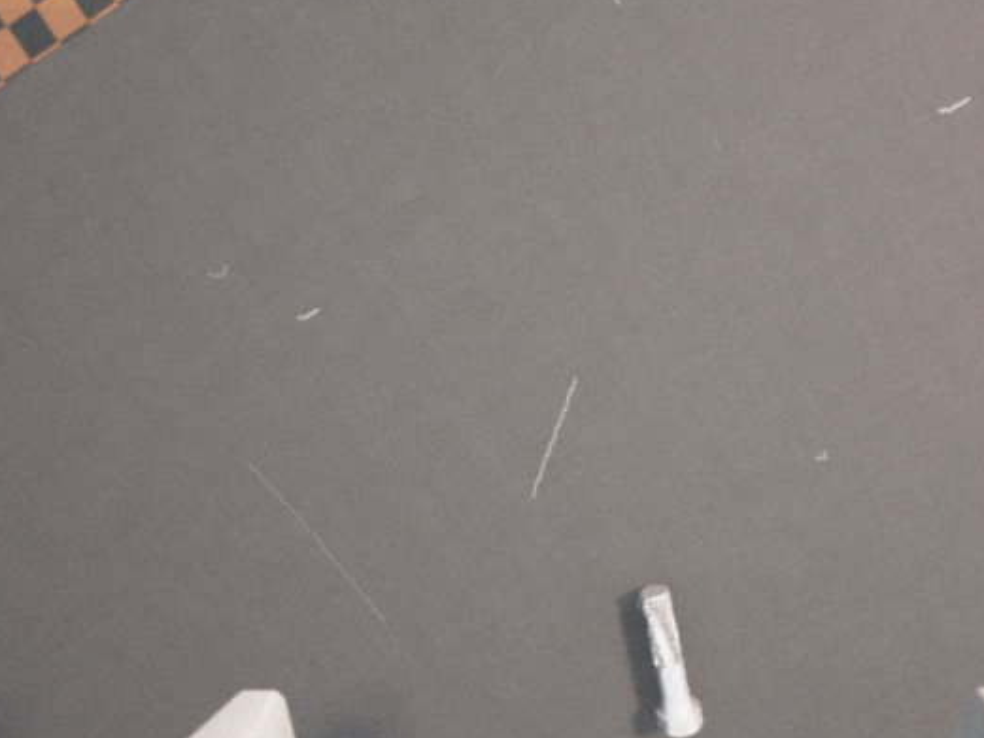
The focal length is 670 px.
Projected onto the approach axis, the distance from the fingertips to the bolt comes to 0.101 m.
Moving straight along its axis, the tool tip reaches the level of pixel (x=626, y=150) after 0.149 m.
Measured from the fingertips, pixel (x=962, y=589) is 0.194 m away.
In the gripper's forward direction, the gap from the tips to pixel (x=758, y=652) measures 0.113 m.
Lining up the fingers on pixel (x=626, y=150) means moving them 0.012 m to the right and 0.071 m up.
